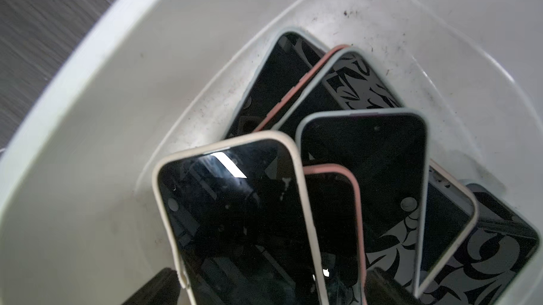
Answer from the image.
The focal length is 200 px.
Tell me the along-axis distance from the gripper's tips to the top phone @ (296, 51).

roughly 82 millimeters

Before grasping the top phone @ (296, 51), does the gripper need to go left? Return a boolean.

false

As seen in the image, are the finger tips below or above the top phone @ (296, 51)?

below

